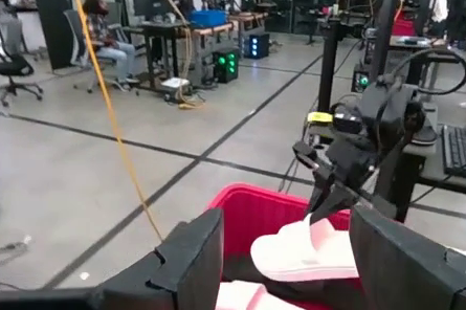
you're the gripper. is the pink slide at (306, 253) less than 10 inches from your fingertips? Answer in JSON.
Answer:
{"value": false}
